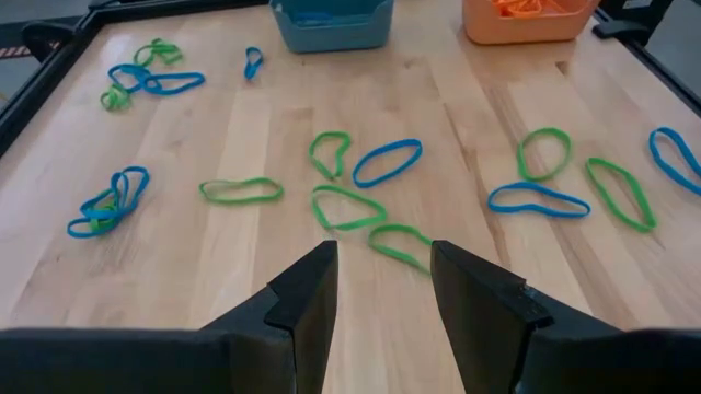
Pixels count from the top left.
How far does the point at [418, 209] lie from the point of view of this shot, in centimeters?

29.6 cm

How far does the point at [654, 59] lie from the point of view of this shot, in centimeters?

39.4 cm

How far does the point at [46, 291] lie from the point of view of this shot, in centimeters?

27.8 cm

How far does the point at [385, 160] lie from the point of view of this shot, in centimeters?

33.4 cm

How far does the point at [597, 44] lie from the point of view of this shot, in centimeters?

42.3 cm

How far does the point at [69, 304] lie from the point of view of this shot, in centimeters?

27.0 cm

